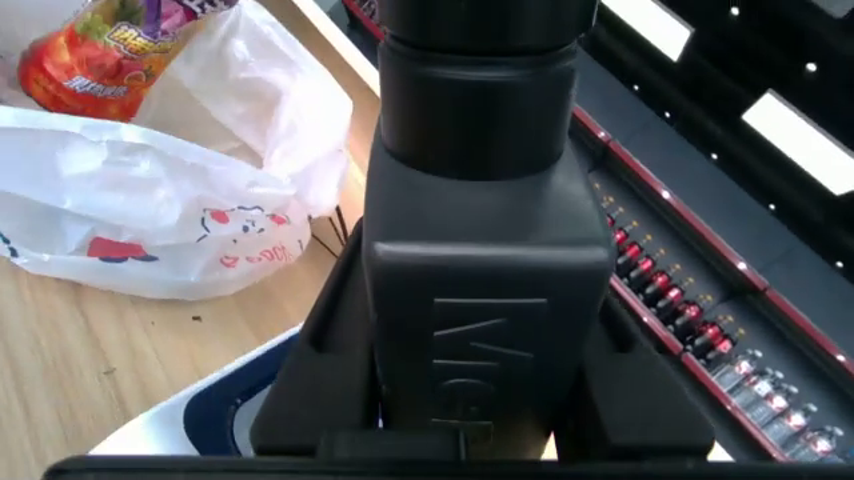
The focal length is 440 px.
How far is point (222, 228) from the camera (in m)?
0.23
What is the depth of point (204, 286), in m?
0.23
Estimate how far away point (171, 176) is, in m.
0.20
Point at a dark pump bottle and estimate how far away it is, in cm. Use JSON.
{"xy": [487, 254], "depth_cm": 5.9}
